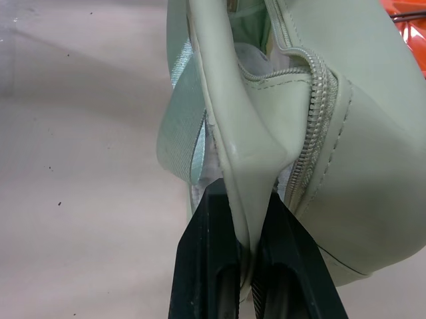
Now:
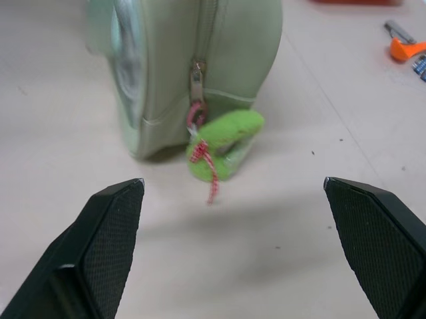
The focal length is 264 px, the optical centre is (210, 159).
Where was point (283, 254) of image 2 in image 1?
out of view
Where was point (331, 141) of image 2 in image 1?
out of view
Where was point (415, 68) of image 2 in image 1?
out of view
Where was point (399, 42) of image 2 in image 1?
out of view
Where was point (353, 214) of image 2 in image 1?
on the gripper
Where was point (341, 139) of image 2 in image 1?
out of view
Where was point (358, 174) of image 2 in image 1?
out of view
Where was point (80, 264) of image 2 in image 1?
on the gripper
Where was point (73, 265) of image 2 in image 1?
on the gripper
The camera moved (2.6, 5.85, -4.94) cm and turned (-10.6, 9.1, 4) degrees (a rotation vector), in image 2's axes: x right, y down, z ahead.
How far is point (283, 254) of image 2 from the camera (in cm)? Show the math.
In image 1: out of view, so can't triangulate
Depth by eye ~ 20.5 cm
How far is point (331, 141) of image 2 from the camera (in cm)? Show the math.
In image 1: out of view, so can't triangulate
Depth by eye ~ 29.4 cm
